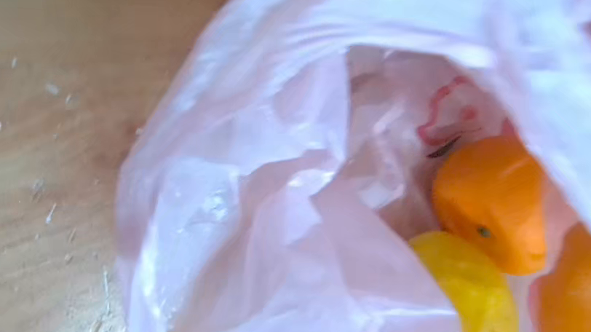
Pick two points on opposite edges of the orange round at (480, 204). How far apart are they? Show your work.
True size ≈ 6.1 cm
Endpoints: (432, 204), (542, 205)
Apparent size = sqrt((542 - 432)^2 + (205 - 204)^2) = 110 px
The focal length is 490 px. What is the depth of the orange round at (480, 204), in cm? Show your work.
Depth = focal length * true size / apparent size = 490 * 6.1 / 110 = 27.2 cm
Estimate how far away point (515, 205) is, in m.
0.251
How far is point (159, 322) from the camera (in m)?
0.143
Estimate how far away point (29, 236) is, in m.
0.221
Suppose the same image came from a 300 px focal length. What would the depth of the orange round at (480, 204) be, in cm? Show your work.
Depth = focal length * true size / apparent size = 300 * 6.1 / 110 = 16.6 cm
